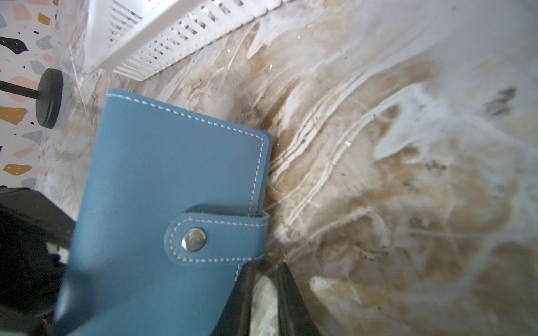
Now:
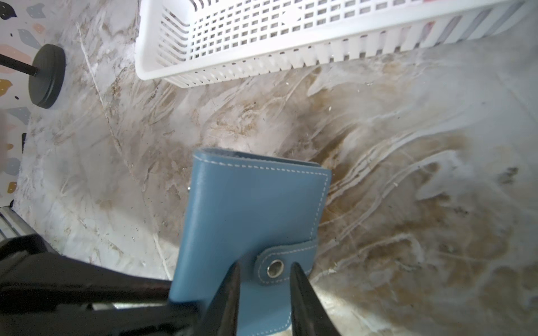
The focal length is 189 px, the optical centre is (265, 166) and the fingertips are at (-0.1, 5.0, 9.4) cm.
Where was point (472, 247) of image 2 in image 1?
[456, 217]
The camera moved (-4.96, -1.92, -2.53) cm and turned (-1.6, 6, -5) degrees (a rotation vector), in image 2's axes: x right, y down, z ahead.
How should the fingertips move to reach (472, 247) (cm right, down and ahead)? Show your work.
Same point in image 1: (456, 217)
Lens distortion: small
Corrected for the turn = (456, 217) rotated by (1.6, -6, 5) degrees = (414, 221)
Disparity in x = 414 - 472 = -58 px
Pixels from centre = 414 - 265 = 149 px
Depth = (focal length × move right - pixels from centre × move ahead) / disparity = (189 × (-4.96) - 149 × (-2.53)) / (-58) = (-937.44 - (-376.97)) / (-58) = -560.47 / (-58) = 9.7 cm
Right of the camera ≈ 10.6 cm
Down from the camera ≈ 3.9 cm
Offset = (right, down, depth) - fingertips = (10.6, 3.9, 9.7) - (-0.1, 5.0, 9.4) = (10.7, -1.1, 0.3) cm
Between the fingers? no
